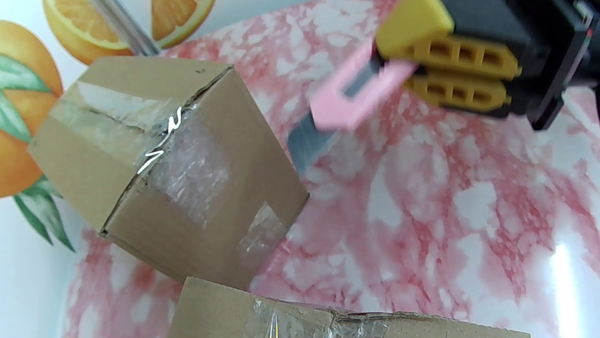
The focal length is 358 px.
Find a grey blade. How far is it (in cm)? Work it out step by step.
Pixel: (306, 143)
Edges: (291, 130), (319, 155)
Size in pixels = √((319 − 291)² + (155 − 130)²) = 38 px
True size ≈ 1.6 cm
Depth = focal length × true size ÷ size in pixels = 358 × 1.6 ÷ 38 = 15.1 cm
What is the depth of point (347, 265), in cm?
29.9
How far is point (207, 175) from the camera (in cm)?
22.1
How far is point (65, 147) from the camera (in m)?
0.237
